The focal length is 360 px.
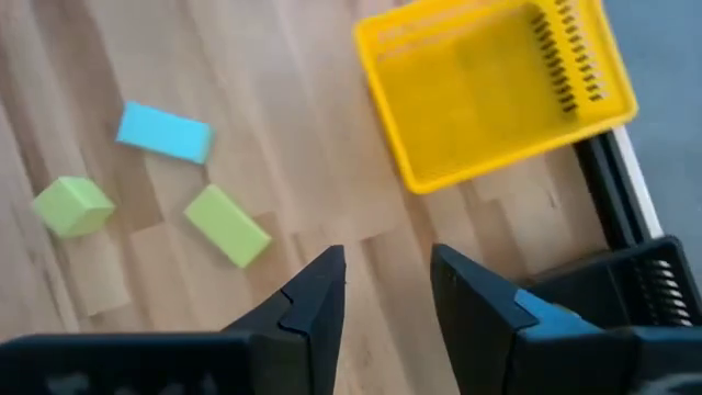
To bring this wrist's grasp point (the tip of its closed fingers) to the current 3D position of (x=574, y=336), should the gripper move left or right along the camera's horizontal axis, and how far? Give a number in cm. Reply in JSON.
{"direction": "right", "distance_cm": 1.7}

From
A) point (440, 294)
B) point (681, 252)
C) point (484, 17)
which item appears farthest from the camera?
point (484, 17)

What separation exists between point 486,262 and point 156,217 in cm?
25.7

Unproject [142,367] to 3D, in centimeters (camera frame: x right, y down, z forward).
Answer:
(-2.2, 1.7, 3.7)

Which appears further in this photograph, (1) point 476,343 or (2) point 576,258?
(2) point 576,258

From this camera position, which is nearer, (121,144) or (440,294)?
(440,294)

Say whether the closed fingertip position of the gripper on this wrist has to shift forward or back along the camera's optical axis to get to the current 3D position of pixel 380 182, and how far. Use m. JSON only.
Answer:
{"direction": "forward", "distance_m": 0.167}

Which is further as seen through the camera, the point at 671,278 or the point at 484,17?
the point at 484,17

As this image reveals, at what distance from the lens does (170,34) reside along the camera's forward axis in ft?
0.901

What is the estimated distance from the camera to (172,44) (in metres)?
0.275

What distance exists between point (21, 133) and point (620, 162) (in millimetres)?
451

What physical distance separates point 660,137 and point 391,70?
83.6cm

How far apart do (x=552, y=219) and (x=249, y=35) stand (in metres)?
0.277

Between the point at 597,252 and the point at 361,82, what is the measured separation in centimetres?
22.5

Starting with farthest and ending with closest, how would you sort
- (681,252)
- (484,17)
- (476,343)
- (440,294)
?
(484,17) > (681,252) > (440,294) > (476,343)

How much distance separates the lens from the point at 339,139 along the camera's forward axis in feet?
0.906

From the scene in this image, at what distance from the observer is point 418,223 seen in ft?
0.905

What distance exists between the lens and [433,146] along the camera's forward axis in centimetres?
27.6

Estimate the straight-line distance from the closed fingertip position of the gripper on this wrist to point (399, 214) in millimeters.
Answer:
168

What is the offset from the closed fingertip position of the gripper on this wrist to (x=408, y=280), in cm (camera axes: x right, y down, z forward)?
(2.9, 4.4, 16.5)

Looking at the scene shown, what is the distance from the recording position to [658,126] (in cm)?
79.4

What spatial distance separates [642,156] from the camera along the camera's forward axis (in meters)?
0.793

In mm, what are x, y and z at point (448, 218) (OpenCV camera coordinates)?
(70, 15, 276)

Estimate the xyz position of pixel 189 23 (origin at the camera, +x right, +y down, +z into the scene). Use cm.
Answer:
(-13.1, -13.7, 27.5)

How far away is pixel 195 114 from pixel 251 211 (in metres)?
0.086

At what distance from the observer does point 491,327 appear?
0.217 ft

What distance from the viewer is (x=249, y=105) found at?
0.275 meters
